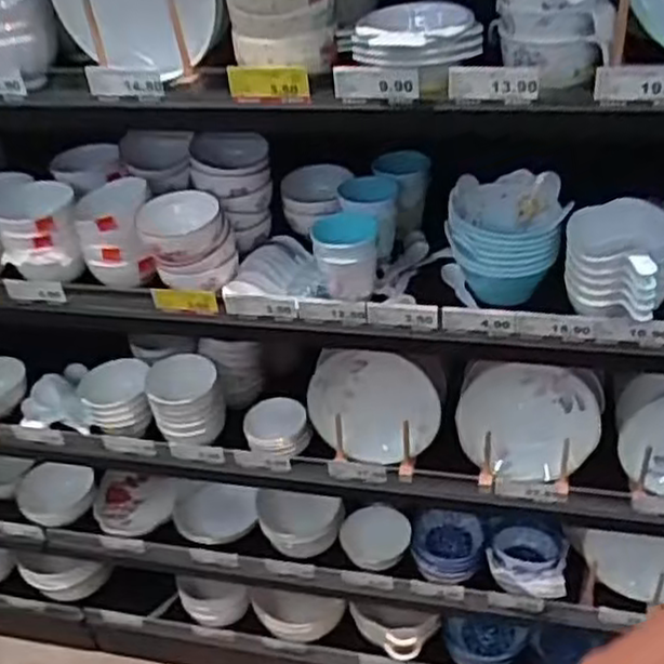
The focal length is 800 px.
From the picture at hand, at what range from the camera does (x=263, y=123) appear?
3.077 ft

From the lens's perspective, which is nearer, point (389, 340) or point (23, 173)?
point (389, 340)

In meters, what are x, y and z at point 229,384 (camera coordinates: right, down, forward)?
(-0.172, 0.089, 1.358)

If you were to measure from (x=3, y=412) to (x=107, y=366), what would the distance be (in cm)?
20.2

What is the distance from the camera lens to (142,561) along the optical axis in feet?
4.91

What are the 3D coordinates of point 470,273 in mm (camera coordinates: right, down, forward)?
(190, -80, 1100)

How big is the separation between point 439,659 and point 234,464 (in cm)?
59.8

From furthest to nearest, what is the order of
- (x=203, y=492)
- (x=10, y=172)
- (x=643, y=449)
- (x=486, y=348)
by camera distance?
(x=203, y=492) > (x=10, y=172) > (x=643, y=449) > (x=486, y=348)

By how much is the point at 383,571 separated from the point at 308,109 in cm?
82.1

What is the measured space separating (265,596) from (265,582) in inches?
1.90

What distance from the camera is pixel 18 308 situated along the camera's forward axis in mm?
1182

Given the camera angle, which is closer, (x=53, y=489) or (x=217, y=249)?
(x=217, y=249)

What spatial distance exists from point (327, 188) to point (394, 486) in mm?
485

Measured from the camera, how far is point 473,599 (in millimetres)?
1362

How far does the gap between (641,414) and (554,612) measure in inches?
16.39

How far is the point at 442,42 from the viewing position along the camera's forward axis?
0.92 metres

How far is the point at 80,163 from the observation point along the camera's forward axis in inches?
49.53

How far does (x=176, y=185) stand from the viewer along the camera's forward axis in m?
1.18

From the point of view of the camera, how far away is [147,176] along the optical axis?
3.873 ft

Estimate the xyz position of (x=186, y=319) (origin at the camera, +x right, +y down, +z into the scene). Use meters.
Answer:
(-0.204, -0.017, 1.135)

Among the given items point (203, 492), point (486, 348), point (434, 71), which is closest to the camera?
point (434, 71)

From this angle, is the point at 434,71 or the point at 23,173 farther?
the point at 23,173

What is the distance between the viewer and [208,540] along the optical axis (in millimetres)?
1476
